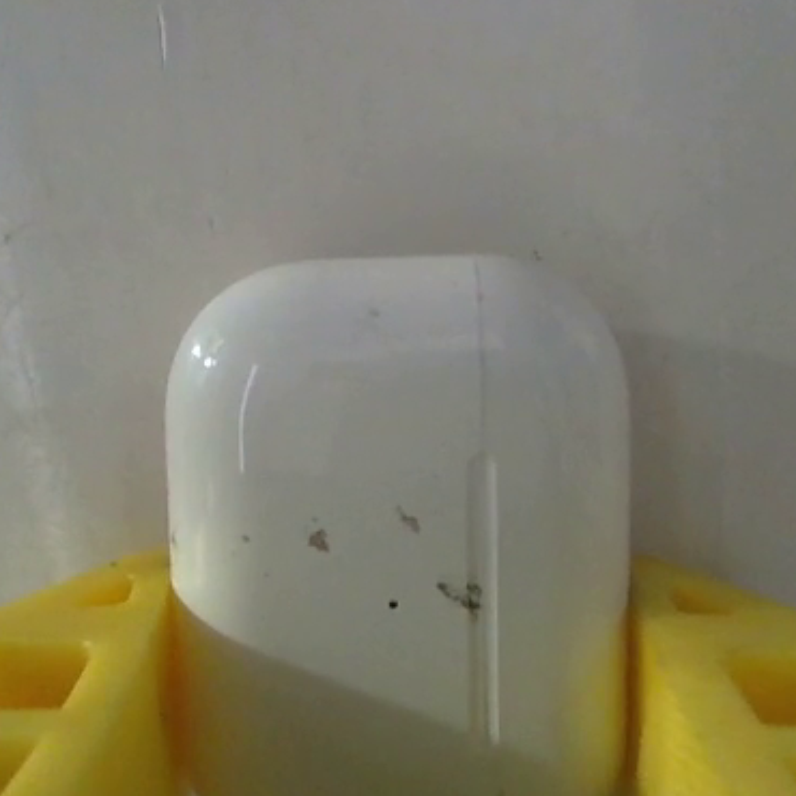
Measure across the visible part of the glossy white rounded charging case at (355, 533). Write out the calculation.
Actual span: about 4.2 cm
Edge pixels: (171, 533), (627, 533)
Apparent span = 627 - 171 = 456 px
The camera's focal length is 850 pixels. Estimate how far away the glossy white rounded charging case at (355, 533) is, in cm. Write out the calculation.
Distance = focal length * actual span / apparent span = 850 * 4.2 / 456 = 7.8 cm
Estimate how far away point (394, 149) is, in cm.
9.3
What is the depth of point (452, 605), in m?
0.074
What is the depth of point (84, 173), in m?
0.093
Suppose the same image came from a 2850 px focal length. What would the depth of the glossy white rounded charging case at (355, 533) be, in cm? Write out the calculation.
Distance = focal length * actual span / apparent span = 2850 * 4.2 / 456 = 26.2 cm
